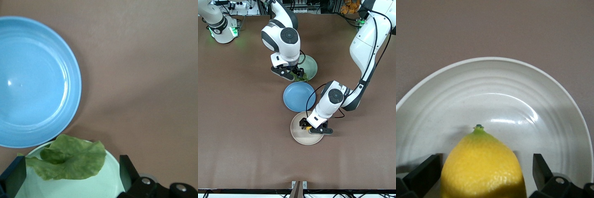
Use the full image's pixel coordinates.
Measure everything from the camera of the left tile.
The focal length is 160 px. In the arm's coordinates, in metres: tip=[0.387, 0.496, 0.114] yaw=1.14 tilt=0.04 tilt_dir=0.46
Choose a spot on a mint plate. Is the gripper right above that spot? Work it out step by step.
Mint plate: pixel (86, 187)
Going straight down, the gripper lands at: (74, 123)
Error right in the picture ≈ 0.020 m
Error up in the picture ≈ -0.122 m
Picture right, in the arm's axes = (cos(yaw), sin(yaw)) = (cos(1.14), sin(1.14)) = (0.418, 0.909)
Picture up, in the arm's axes = (-sin(yaw), cos(yaw)) = (-0.909, 0.418)
Move = error right × picture right + error up × picture up = 0.020 × (0.418, 0.909) + (-0.122) × (-0.909, 0.418) = (0.119, -0.033) m
New position = tip + move = (0.387, 0.496) + (0.119, -0.033) = (0.506, 0.463) m
Distance to move = √(0.119² + (-0.033)²) = 0.123 m
Lined up (within 0.02 m)? 0.123 ≥ 0.02, so no
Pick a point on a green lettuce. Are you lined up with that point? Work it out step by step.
Green lettuce: pixel (70, 158)
Going straight down, the gripper lands at: (74, 123)
Error right in the picture ≈ -0.007 m
Error up in the picture ≈ -0.054 m
Picture right, in the arm's axes = (cos(yaw), sin(yaw)) = (cos(1.14), sin(1.14)) = (0.418, 0.909)
Picture up, in the arm's axes = (-sin(yaw), cos(yaw)) = (-0.909, 0.418)
Move = error right × picture right + error up × picture up = -0.007 × (0.418, 0.909) + (-0.054) × (-0.909, 0.418) = (0.046, -0.029) m
New position = tip + move = (0.387, 0.496) + (0.046, -0.029) = (0.433, 0.467) m
Distance to move = √(0.046² + (-0.029)²) = 0.054 m
Lined up (within 0.02 m)? 0.054 ≥ 0.02, so no
